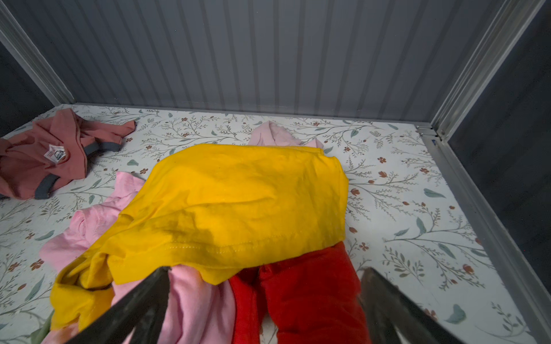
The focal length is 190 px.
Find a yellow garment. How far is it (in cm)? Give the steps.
Position in the image: (230, 208)
Endpoints: (77, 258), (342, 169)
Apparent span = sqrt((342 - 77)**2 + (258 - 169)**2) = 280 px
Real span ~ 32.3 cm
Depth = focal length * real span / apparent span = 190 * 32.3 / 280 = 21.9 cm
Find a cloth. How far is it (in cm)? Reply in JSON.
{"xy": [43, 156], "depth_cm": 39.3}
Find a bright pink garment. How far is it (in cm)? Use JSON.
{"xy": [199, 317], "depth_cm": 15.6}
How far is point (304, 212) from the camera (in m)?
0.20
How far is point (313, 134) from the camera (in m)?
0.47
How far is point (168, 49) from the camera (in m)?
0.52
